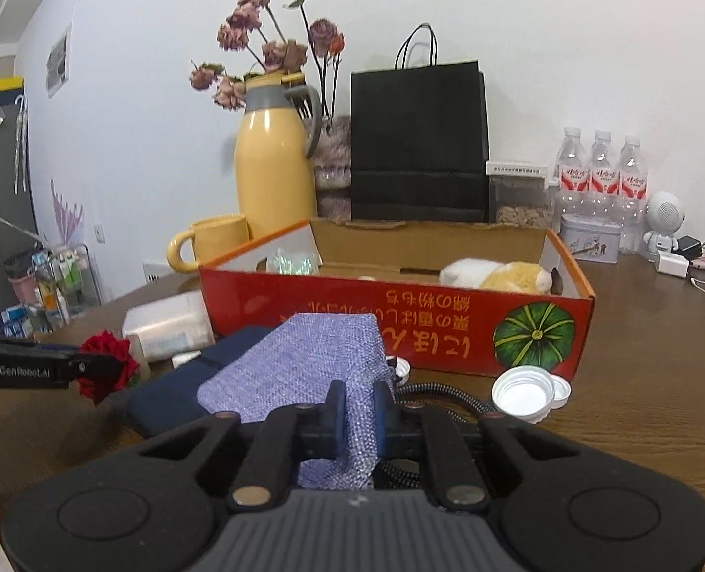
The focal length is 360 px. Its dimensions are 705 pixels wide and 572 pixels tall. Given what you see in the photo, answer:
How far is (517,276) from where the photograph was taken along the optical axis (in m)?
0.290

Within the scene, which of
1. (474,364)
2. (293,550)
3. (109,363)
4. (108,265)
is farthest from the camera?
(108,265)

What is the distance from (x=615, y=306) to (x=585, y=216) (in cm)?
26.0

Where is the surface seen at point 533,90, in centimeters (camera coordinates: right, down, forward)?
(33.4, -37.0, 55.0)

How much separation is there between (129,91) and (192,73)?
2.031 ft

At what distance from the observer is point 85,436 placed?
0.200 metres

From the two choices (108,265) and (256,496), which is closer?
(256,496)

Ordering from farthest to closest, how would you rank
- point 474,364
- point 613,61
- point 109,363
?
1. point 613,61
2. point 474,364
3. point 109,363

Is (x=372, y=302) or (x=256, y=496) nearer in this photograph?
(x=256, y=496)

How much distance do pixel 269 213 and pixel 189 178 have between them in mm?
614

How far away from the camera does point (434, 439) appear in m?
0.074

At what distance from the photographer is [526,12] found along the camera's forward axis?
1.598ft

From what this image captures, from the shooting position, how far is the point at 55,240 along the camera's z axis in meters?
1.665

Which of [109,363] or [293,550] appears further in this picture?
[109,363]

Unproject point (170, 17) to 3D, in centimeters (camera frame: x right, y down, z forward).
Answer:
(-59.4, -87.9, 83.3)

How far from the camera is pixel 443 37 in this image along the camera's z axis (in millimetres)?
578

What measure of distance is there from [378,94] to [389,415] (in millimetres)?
629

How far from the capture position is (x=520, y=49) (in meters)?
0.527

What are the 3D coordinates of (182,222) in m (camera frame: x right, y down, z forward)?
(-0.561, -0.211, 1.101)

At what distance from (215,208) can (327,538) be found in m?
1.082

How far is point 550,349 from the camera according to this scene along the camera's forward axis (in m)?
0.224

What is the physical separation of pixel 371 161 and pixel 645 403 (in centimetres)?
57.7

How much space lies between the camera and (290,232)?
458mm
